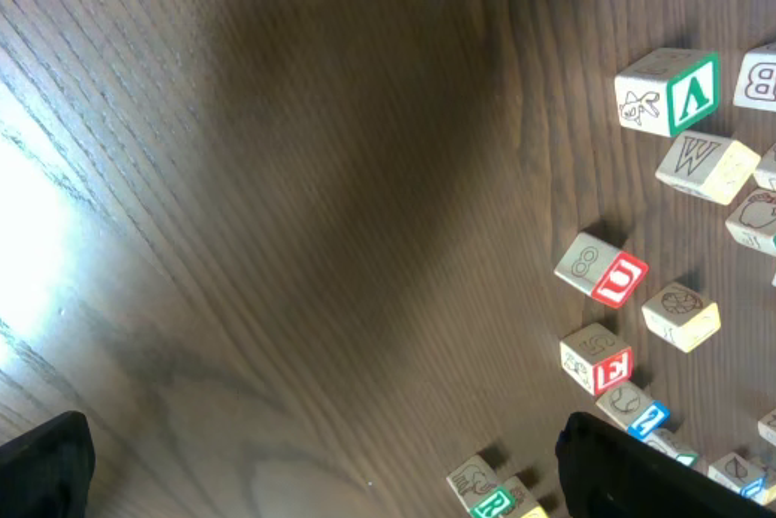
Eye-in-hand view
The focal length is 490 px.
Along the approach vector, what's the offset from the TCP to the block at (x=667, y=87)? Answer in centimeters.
17.2 cm
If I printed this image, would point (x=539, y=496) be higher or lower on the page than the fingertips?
lower
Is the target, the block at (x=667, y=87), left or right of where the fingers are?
right
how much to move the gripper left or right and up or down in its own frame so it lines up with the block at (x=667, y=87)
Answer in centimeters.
16.5 cm to the right, 5.0 cm up
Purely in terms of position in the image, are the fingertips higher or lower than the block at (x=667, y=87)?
lower
